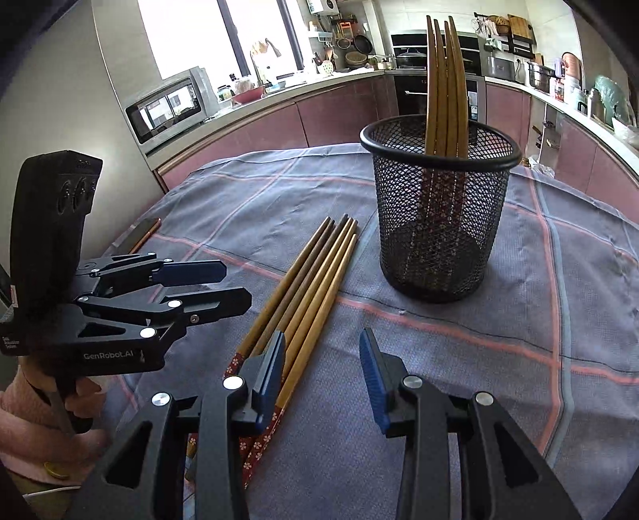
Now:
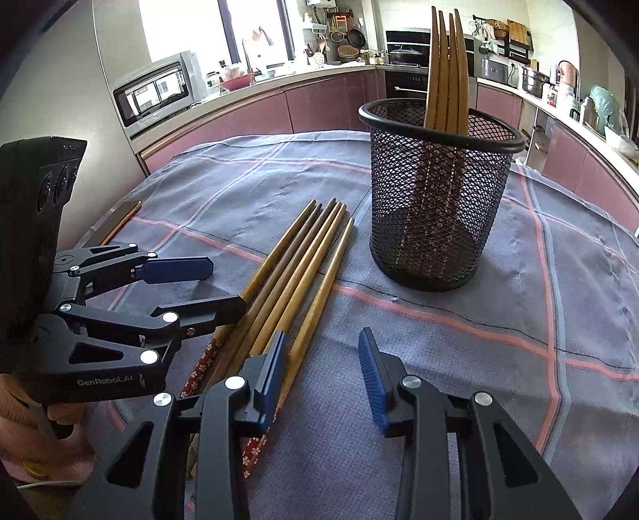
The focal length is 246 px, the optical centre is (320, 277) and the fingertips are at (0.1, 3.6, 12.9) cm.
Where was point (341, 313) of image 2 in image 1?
[352, 326]
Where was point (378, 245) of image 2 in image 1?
[386, 261]
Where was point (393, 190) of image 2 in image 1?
[397, 209]
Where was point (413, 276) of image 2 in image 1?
[420, 289]
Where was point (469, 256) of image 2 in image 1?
[473, 268]
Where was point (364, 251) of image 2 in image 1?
[374, 265]
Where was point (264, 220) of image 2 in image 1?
[280, 238]
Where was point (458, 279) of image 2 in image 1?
[463, 290]
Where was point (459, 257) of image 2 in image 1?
[463, 269]
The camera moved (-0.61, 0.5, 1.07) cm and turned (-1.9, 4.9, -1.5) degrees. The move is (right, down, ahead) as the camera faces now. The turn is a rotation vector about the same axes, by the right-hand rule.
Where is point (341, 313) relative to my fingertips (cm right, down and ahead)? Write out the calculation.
Match in image 1: (352, 326)
Lens distortion: small
With the camera's turn undone = (352, 326) rotated by (1.9, -4.9, 1.5) degrees = (329, 318)
Shift in x = 329 - 341 = -12 px
Pixels from centre = 329 - 320 = 9 px
Depth = (focal length × move right - pixels from centre × move ahead) / shift = (246 × (-0.61) - 9 × 1.07) / (-12) = (-150.06 - 9.63) / (-12) = -159.69 / (-12) = 13.3 cm
Right of the camera = (x - centre x) × depth / focal length = (341 - 320) × 13.3 / 246 = 1.1 cm
Down from the camera = (y - centre y) × depth / focal length = (313 - 277) × 13.3 / 246 = 1.9 cm
From the fingertips = (right, down, depth) - fingertips = (1.1, 1.9, 13.3) - (0.1, 3.6, 12.9) = (1.0, -1.7, 0.4) cm
Between the fingers? maybe
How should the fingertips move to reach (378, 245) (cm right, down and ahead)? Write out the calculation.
Match in image 1: (386, 261)
Lens distortion: small
With the camera's turn undone = (386, 261) rotated by (1.9, -4.9, 1.5) degrees = (365, 255)
Shift in x = 365 - 378 = -13 px
Pixels from centre = 365 - 320 = 45 px
Depth = (focal length × move right - pixels from centre × move ahead) / shift = (246 × (-0.61) - 45 × 1.07) / (-13) = (-150.06 - 48.15) / (-13) = -198.21 / (-13) = 15.2 cm
Right of the camera = (x - centre x) × depth / focal length = (378 - 320) × 15.2 / 246 = 3.6 cm
Down from the camera = (y - centre y) × depth / focal length = (245 - 277) × 15.2 / 246 = -2.0 cm
From the fingertips = (right, down, depth) - fingertips = (3.6, -2.0, 15.2) - (0.1, 3.6, 12.9) = (3.5, -5.6, 2.3) cm
Between the fingers? no
